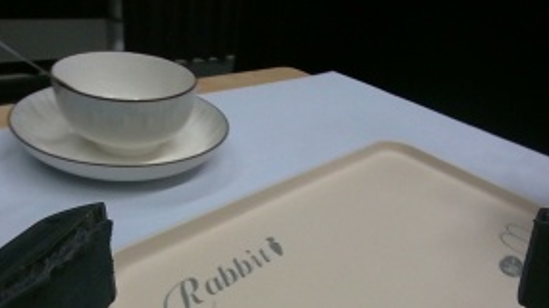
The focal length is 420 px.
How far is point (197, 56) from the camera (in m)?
2.581
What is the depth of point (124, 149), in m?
0.336
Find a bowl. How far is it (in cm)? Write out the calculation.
Pixel: (104, 99)
Edges: (56, 103), (193, 103)
Apparent size = 193 − 56 = 137 px
Physical size ≈ 10.1 cm
Distance from the camera = focal length × physical size / apparent size = 420 × 10.1 / 137 = 31.0 cm
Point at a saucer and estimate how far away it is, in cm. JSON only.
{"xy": [49, 139], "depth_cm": 35.6}
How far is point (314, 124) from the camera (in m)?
0.515
